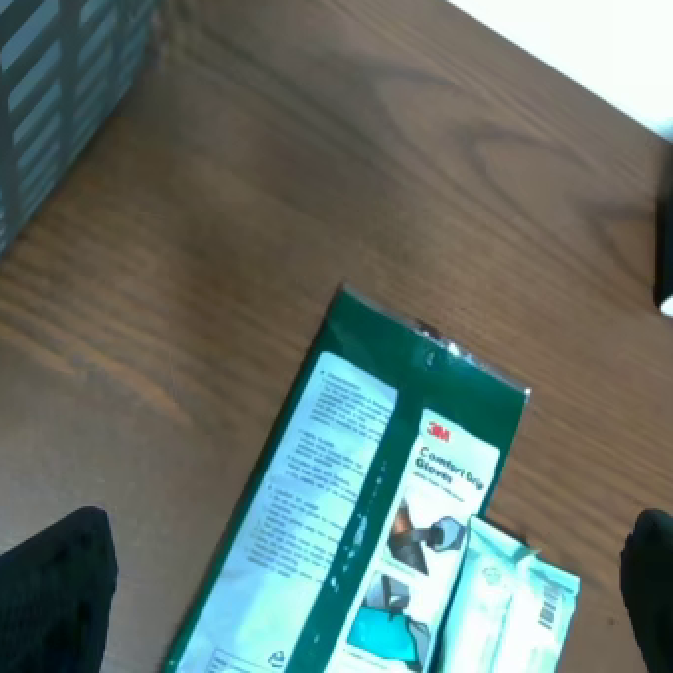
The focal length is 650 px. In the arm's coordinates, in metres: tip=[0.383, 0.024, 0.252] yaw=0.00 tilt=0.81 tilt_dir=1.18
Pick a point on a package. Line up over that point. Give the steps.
Package: pixel (326, 590)
Going straight down, the gripper lands at: (166, 510)
Gap right in the image ≈ 0.082 m
Gap up in the image ≈ -0.039 m
Image right, in the arm's axes = (cos(yaw), sin(yaw)) = (cos(0.00), sin(0.00)) = (1.000, 0.000)
Image up, in the arm's axes = (-sin(yaw), cos(yaw)) = (0.000, 1.000)
Move = gap right × image right + gap up × image up = 0.082 × (1.000, 0.000) + (-0.039) × (0.000, 1.000) = (0.082, -0.039) m
New position = tip + move = (0.383, 0.024) + (0.082, -0.039) = (0.465, -0.015) m
Distance to move = √(0.082² + (-0.039)²) = 0.091 m
Lined up before the move (within 0.02 m)? 0.091 ≥ 0.02, so no
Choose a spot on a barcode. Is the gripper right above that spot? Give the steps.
Barcode: pixel (550, 586)
Going straight down, the gripper lands at: (166, 510)
Gap right in the image ≈ 0.221 m
Gap up in the image ≈ -0.042 m
Image right, in the arm's axes = (cos(yaw), sin(yaw)) = (cos(0.00), sin(0.00)) = (1.000, 0.000)
Image up, in the arm's axes = (-sin(yaw), cos(yaw)) = (0.000, 1.000)
Move = gap right × image right + gap up × image up = 0.221 × (1.000, 0.000) + (-0.042) × (0.000, 1.000) = (0.221, -0.042) m
New position = tip + move = (0.383, 0.024) + (0.221, -0.042) = (0.604, -0.018) m
Distance to move = √(0.221² + (-0.042)²) = 0.225 m
Lined up (within 0.02 m)? 0.225 ≥ 0.02, so no
